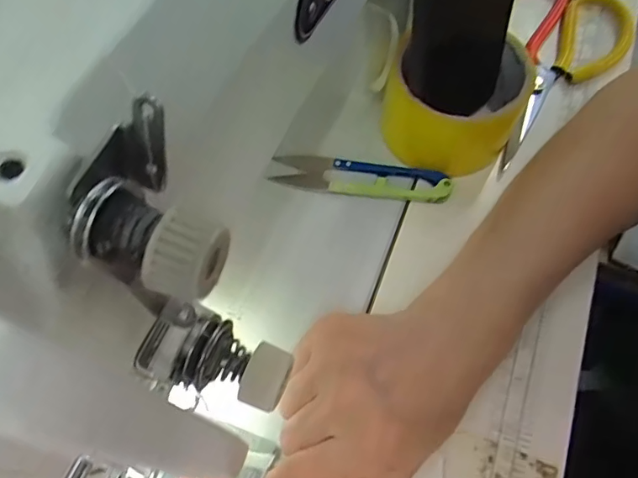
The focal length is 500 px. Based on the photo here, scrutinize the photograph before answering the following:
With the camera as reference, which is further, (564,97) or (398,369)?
(564,97)

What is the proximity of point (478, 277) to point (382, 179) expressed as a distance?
94mm

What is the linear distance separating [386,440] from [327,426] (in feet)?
0.086

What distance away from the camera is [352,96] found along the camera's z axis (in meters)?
0.353

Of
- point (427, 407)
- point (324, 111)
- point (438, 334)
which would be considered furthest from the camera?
point (324, 111)

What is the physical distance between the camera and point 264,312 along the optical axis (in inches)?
11.67

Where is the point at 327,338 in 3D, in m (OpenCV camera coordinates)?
(0.004, 0.047, 0.239)

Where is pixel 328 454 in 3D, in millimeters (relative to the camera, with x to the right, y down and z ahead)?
(4, 92, 216)

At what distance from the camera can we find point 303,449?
22.4cm

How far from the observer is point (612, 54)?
1.224 ft

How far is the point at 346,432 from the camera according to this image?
0.701 feet

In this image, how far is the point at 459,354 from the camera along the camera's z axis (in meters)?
0.241

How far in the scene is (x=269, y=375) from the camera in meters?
0.151

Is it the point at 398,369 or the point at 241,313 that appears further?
the point at 241,313

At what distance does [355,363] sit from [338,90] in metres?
0.200

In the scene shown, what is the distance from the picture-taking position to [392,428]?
0.212m

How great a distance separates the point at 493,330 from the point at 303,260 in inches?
4.60

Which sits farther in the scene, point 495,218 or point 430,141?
point 430,141

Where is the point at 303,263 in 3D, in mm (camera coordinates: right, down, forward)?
(-10, 15, 307)

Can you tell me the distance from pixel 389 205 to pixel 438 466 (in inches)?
6.10

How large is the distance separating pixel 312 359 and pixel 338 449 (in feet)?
0.142

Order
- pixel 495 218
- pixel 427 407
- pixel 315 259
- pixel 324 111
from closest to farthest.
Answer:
pixel 427 407 → pixel 495 218 → pixel 315 259 → pixel 324 111

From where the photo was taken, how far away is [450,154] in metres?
0.315
